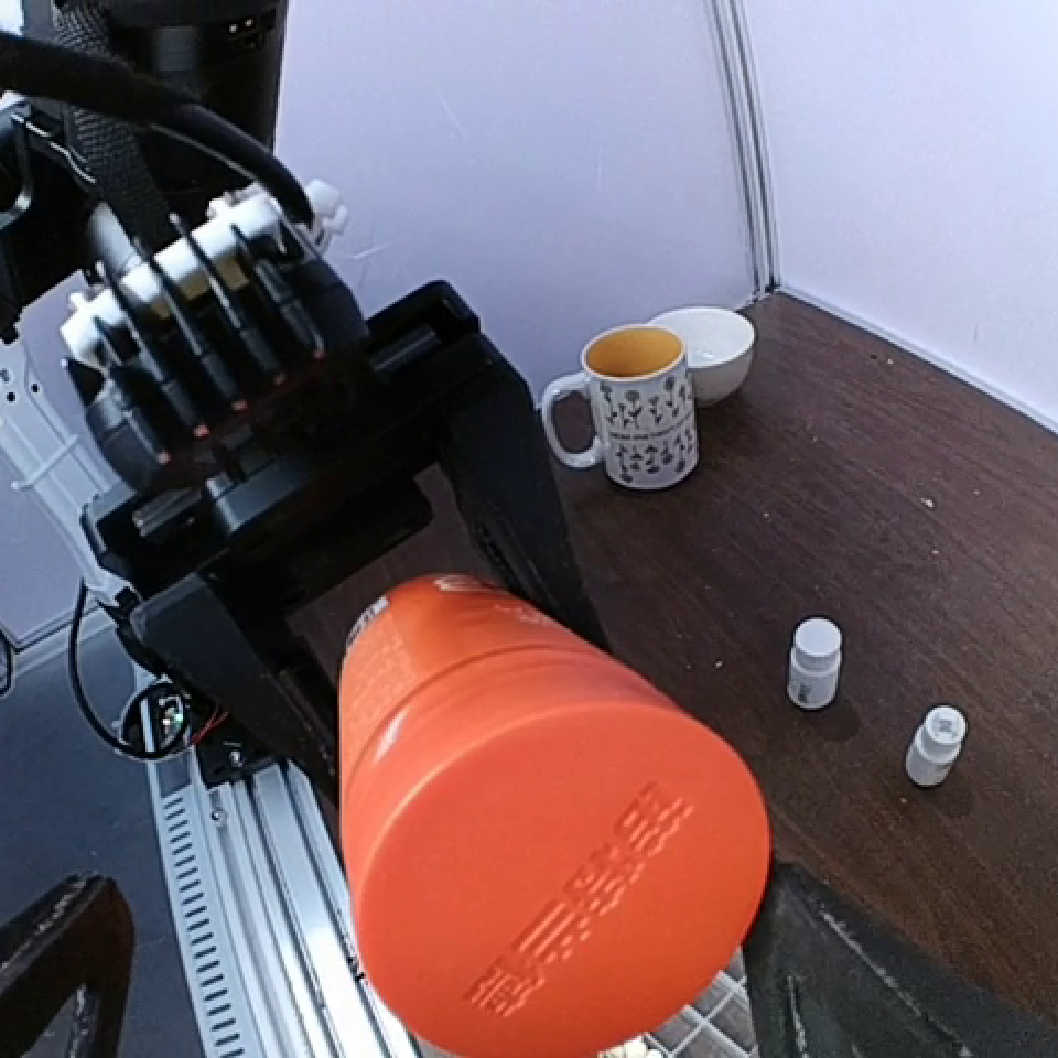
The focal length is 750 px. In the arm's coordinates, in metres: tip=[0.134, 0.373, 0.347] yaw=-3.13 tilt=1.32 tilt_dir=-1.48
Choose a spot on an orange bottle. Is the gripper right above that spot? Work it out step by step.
Orange bottle: pixel (556, 838)
Where the gripper would land: (435, 923)
Offset right in the picture ≈ 0.020 m
Offset up in the picture ≈ -0.001 m
Picture right, in the arm's axes = (cos(yaw), sin(yaw)) = (cos(-3.13), sin(-3.13)) = (-1.000, -0.012)
Picture up, in the arm's axes = (-sin(yaw), cos(yaw)) = (0.012, -1.000)
Move = offset right × picture right + offset up × picture up = 0.020 × (-1.000, -0.012) + (-0.001) × (0.012, -1.000) = (-0.020, 0.001) m
Target = tip + move = (0.134, 0.373) + (-0.020, 0.001) = (0.114, 0.374) m
Length of the move = √((-0.020)² + 0.001²) = 0.02002 m
Lined up (within 0.02 m)? 0.02002 ≥ 0.02, so no
